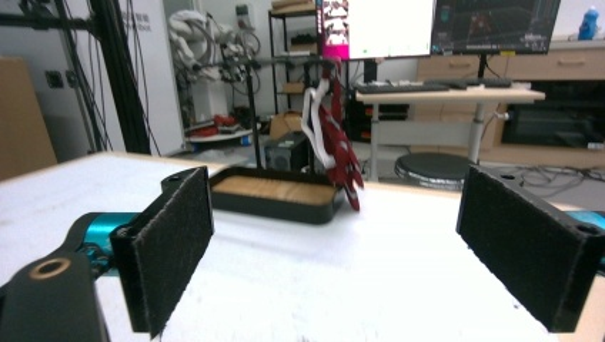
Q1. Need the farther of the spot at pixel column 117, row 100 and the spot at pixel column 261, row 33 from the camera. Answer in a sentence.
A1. That's the spot at pixel column 261, row 33.

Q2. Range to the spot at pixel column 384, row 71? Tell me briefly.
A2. 2.76 meters.

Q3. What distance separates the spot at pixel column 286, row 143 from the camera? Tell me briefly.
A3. About 1.80 meters from the camera.

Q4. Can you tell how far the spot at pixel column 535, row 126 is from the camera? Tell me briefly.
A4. 2.22 meters.

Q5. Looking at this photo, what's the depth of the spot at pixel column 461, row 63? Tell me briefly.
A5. Estimated at 2.24 meters.

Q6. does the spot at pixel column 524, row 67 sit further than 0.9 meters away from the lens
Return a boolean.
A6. True

